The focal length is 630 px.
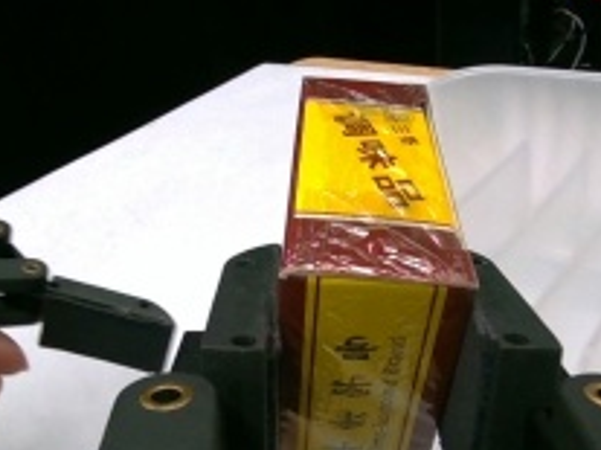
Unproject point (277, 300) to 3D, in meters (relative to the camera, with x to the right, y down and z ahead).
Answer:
(-0.003, 0.010, 0.083)

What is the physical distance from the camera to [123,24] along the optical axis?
45.27 inches

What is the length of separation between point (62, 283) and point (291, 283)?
0.131 metres

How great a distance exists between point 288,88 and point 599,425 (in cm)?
56.2

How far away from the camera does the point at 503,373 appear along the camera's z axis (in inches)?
2.96

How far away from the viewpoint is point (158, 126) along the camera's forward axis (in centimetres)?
58.6

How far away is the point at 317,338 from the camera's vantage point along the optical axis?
0.085 meters

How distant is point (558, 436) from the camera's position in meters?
0.069

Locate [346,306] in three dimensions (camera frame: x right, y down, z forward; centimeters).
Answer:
(0.6, 1.1, 8.3)

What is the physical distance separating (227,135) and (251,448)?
18.59 inches

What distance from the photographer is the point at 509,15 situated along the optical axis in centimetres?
156.8

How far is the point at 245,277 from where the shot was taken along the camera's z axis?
96 millimetres

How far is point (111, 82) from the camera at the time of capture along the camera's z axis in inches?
45.54

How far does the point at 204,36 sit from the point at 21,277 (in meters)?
1.179

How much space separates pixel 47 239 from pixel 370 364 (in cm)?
39.0

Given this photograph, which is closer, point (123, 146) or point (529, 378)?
point (529, 378)

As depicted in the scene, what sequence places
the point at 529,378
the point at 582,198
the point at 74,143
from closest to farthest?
the point at 529,378, the point at 582,198, the point at 74,143

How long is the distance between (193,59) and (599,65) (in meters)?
1.263

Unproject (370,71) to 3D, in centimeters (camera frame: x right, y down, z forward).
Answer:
(6.9, -15.2, 64.2)

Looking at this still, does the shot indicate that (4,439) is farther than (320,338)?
Yes

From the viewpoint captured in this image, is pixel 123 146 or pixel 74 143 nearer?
pixel 123 146

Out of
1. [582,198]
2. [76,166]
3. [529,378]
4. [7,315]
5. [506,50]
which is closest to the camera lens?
[529,378]

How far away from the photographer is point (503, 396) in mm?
76
